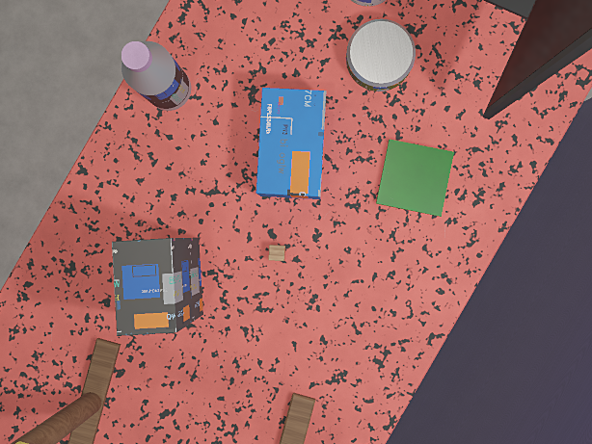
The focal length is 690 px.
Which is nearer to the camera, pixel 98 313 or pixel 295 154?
pixel 295 154

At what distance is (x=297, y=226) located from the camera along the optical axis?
88.5cm

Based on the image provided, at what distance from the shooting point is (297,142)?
82.4cm

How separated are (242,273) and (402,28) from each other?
365 millimetres

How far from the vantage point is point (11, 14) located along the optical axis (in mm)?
1873

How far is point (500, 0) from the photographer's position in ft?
2.862

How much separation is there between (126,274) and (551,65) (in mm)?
455

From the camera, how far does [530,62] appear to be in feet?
2.083

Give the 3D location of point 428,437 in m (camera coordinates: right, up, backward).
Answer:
(0.275, -0.448, -1.435)

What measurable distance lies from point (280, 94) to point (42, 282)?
0.391 m

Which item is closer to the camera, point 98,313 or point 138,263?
point 138,263

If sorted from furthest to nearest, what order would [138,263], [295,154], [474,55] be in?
[474,55], [295,154], [138,263]

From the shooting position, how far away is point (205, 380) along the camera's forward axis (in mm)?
885

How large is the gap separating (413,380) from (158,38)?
548 millimetres

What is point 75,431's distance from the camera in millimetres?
877

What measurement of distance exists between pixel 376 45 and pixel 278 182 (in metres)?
0.210

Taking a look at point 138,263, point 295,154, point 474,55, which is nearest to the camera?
point 138,263

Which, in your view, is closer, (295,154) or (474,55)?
(295,154)

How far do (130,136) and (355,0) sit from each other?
335mm

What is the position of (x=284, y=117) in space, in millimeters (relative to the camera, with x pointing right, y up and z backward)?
(-13, 124, -825)

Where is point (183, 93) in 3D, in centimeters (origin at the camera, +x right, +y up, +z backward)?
(-14.0, 16.0, -86.1)

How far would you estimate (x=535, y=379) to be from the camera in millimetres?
1082

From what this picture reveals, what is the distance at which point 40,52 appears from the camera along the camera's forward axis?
1868mm
